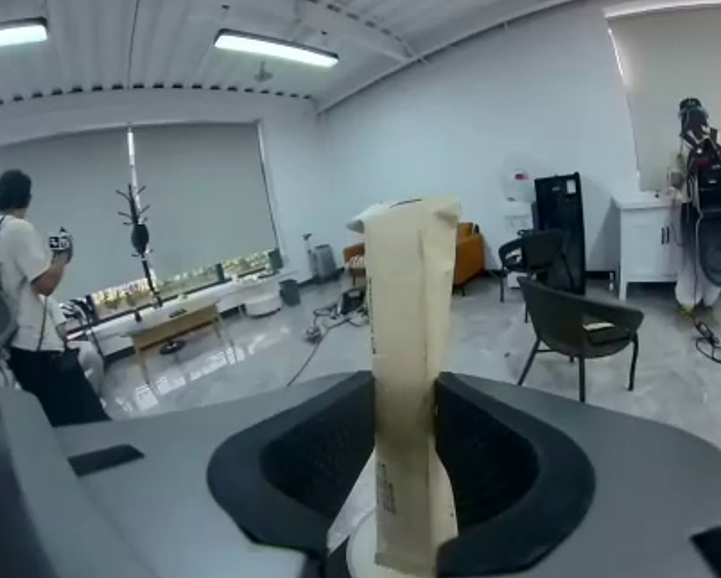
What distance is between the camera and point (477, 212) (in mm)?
2658

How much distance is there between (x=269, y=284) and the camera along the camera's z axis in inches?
138.15

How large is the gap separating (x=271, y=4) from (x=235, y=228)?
2743mm

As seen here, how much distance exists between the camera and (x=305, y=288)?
400.6 cm

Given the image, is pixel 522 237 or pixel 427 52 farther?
pixel 427 52

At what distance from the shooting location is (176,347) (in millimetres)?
2789

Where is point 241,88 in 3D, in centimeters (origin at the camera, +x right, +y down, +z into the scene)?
(-170.7, -255.1, 295.7)

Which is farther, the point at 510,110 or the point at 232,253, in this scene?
the point at 232,253

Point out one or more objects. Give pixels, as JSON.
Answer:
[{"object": "toothbrush", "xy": [413, 352]}]

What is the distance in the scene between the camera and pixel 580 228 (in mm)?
1715

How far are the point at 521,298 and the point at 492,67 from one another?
2.338 m

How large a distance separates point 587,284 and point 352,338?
2193 millimetres

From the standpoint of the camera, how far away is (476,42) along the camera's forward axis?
1.918 m

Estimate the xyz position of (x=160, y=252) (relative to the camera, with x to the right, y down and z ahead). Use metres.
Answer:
(-2.509, -0.367, 3.098)

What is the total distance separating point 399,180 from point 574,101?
7.152 feet

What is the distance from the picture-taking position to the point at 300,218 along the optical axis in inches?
156.92

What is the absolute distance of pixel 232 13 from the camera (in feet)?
4.772

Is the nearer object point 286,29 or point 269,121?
point 286,29
